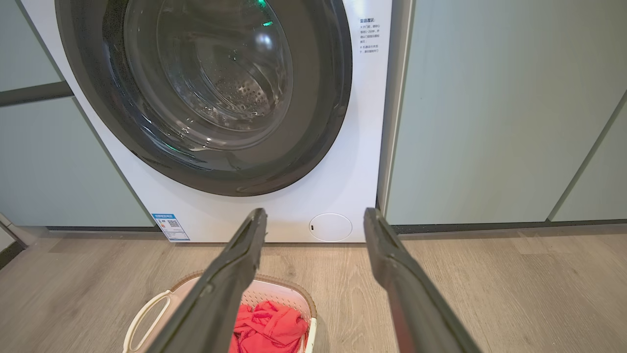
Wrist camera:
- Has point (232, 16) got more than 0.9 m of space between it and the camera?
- No.
